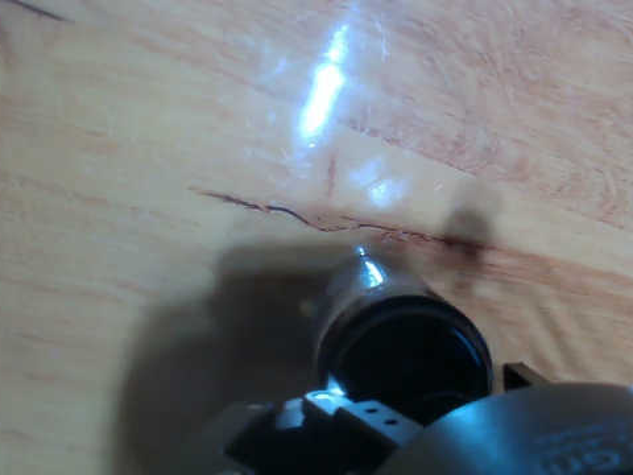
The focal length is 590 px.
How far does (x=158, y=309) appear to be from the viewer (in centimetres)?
32.0

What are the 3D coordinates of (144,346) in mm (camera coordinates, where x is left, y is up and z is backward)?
(92, -58, -322)

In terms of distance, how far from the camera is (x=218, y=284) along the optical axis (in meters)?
0.319

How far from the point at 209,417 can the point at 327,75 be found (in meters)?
0.194

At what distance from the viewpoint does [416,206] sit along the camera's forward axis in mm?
318

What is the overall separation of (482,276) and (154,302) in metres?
0.177

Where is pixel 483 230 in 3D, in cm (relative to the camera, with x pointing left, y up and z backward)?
(-9.0, 0.4, -32.1)

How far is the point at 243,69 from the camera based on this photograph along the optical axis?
0.307 meters

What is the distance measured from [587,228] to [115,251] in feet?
0.830

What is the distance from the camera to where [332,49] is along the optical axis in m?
0.307

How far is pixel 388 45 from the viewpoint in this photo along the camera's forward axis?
30.8 centimetres

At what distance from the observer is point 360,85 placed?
31.0 centimetres

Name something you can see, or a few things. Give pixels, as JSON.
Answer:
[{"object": "lid", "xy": [408, 359]}]

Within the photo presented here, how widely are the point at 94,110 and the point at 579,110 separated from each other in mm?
252

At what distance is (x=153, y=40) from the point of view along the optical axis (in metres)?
0.304
